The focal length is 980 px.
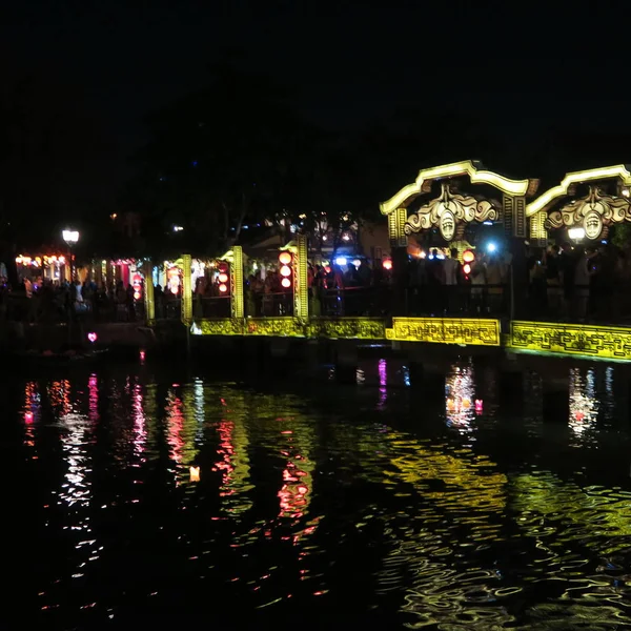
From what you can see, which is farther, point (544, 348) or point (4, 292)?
point (4, 292)

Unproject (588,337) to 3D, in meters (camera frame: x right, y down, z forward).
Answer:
(5.04, 0.40, 18.02)

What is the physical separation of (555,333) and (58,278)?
185 feet

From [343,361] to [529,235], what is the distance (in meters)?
5.51

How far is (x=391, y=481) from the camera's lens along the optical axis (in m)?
12.4

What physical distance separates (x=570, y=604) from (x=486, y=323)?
13436 millimetres

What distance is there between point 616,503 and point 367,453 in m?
4.25

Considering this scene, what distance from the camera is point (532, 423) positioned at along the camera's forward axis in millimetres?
17031

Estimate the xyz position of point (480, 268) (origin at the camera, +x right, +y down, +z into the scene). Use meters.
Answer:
(4.27, -1.21, 25.30)

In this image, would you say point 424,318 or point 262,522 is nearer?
point 262,522

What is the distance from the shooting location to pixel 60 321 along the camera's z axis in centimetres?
3788

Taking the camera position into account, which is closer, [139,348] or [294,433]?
[294,433]

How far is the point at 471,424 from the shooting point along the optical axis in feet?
56.1

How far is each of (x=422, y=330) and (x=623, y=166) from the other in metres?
6.82

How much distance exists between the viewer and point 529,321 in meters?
20.0

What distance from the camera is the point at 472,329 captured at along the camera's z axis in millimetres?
21188

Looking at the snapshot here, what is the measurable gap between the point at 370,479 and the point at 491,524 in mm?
2636

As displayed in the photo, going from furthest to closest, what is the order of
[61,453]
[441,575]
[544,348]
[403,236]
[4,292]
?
1. [4,292]
2. [403,236]
3. [544,348]
4. [61,453]
5. [441,575]

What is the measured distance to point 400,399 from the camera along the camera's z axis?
20.5 meters

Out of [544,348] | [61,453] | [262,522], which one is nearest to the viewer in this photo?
[262,522]

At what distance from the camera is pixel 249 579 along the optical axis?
8430mm

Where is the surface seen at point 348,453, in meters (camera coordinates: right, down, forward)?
(0.49, 2.03, 14.34)

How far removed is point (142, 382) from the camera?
80.5 feet
